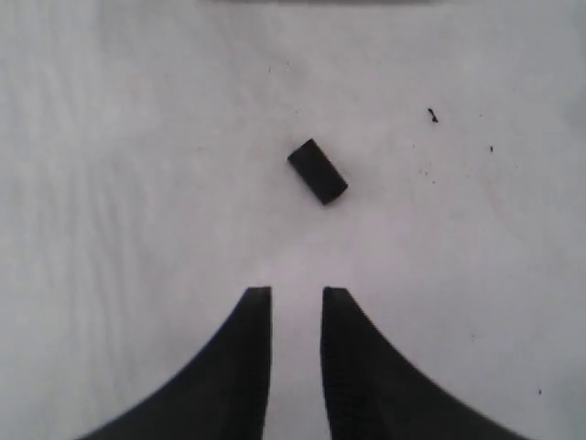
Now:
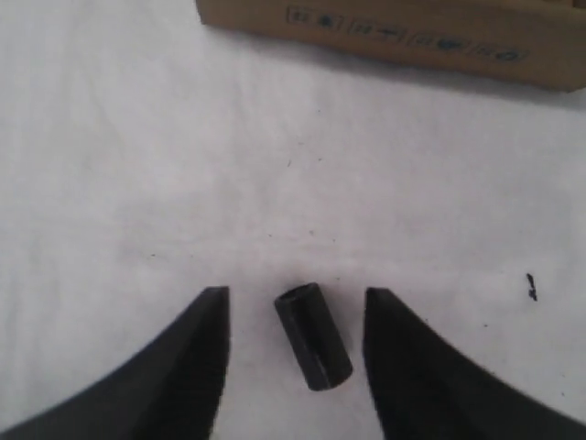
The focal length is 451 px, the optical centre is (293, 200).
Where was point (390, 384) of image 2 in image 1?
on the gripper
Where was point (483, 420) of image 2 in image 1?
on the gripper
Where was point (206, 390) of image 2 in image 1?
on the gripper
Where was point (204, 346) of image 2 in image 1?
on the gripper
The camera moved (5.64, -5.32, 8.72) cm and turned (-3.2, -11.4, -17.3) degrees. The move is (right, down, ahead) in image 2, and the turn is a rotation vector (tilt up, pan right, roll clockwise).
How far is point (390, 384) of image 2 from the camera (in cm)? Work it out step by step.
Same point in image 1: it moves with the camera, so can't triangulate
Estimated depth ≈ 7.7 cm
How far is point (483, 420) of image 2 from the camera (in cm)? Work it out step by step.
Same point in image 1: it moves with the camera, so can't triangulate
Estimated depth ≈ 6.3 cm
